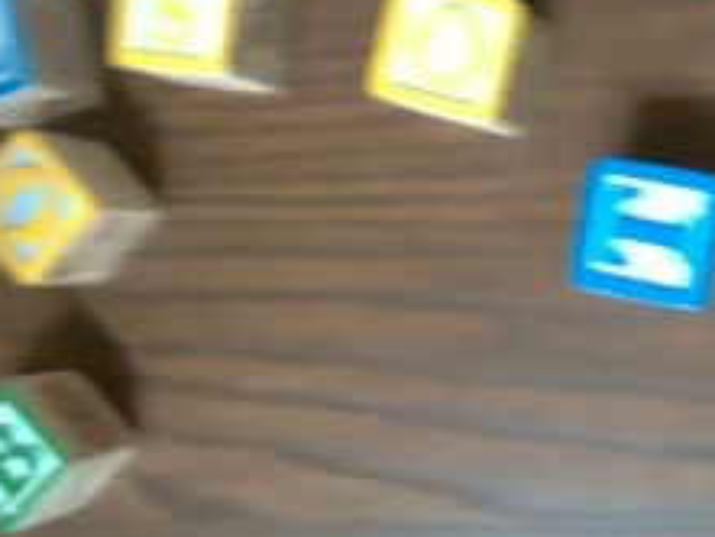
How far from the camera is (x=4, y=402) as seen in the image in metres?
0.293

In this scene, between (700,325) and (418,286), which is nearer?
(700,325)

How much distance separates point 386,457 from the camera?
0.285m

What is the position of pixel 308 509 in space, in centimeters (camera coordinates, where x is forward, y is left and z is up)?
(29.4, 1.2, -6.7)

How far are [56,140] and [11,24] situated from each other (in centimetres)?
3.0

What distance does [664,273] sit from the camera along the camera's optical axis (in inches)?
8.91

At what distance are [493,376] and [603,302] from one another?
3.5 cm

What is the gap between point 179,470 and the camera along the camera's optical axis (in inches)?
12.16

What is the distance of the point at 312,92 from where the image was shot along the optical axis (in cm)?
29.2

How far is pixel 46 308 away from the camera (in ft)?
1.063

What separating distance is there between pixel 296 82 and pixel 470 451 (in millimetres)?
109

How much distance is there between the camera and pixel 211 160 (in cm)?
30.3

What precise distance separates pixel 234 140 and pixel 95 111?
0.043 meters

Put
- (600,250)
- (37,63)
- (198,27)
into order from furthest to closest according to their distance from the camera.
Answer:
(37,63), (198,27), (600,250)

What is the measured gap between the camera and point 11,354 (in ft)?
1.079

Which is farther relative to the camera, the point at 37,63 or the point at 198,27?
the point at 37,63

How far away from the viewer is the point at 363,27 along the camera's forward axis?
11.25 inches

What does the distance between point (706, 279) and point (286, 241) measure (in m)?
0.120

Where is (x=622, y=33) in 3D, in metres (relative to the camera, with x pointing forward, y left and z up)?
(0.259, -0.067, 0.059)

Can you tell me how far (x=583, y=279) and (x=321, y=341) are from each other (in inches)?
3.35

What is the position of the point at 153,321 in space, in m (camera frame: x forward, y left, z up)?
(0.311, 0.055, -0.016)

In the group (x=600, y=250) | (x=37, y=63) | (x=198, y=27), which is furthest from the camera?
(x=37, y=63)
